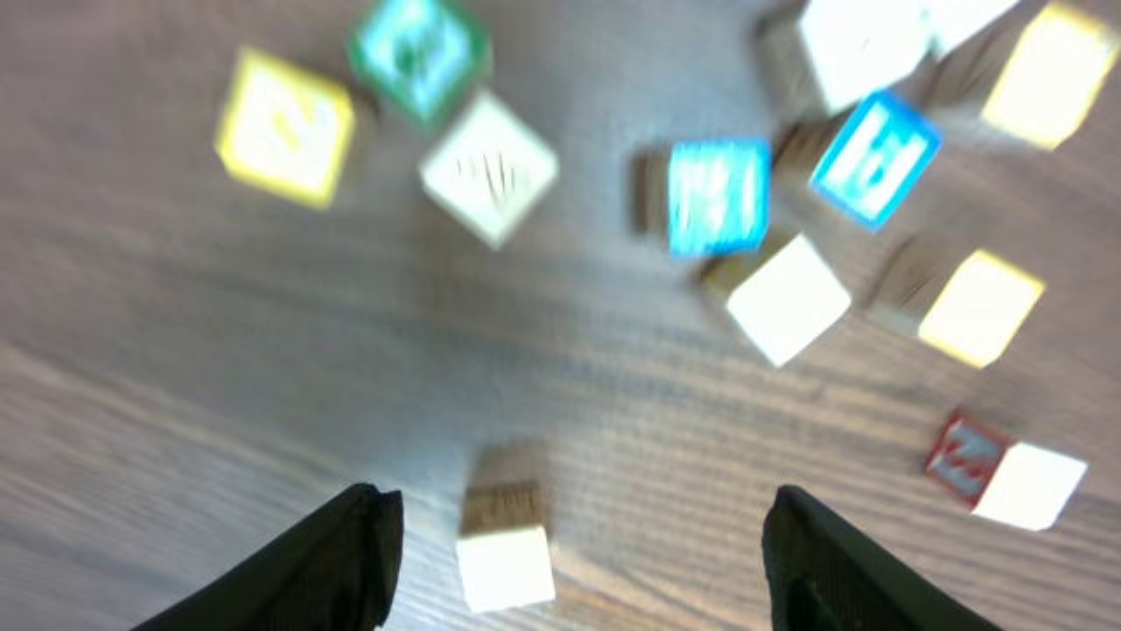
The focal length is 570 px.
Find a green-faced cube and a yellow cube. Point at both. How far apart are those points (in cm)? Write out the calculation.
Green-faced cube: pixel (417, 46), depth ≈ 15.3 cm
Yellow cube: pixel (286, 130), depth ≈ 15.5 cm
Offset in the image plane ≈ 4.3 cm
Depth offset = 15.5 - 15.3 = 0.2 cm
Straight-line distance = √(offset in the image plane² + depth offset²) = √(4.3² + 0.2²) = 4.3 cm
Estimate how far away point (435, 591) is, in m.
0.232
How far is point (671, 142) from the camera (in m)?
0.195
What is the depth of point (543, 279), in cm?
20.3
